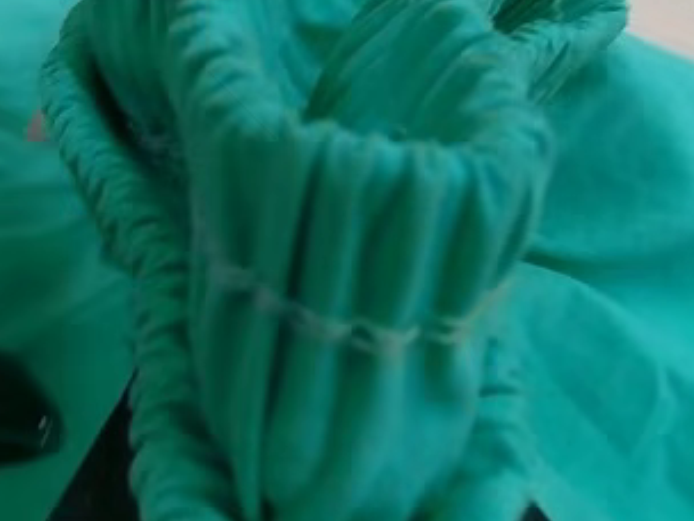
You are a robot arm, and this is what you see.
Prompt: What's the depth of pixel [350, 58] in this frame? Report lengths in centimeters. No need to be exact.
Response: Around 8 centimeters.

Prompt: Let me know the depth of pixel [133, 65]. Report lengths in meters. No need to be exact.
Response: Looks like 0.08 meters.

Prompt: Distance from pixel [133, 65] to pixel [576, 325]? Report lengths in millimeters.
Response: Roughly 90 millimeters.

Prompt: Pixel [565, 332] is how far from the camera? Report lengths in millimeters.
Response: It's about 147 millimeters away.

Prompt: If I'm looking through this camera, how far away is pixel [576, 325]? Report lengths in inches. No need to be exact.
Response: Depth: 6 inches.

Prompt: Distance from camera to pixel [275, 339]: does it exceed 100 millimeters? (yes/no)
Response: No.

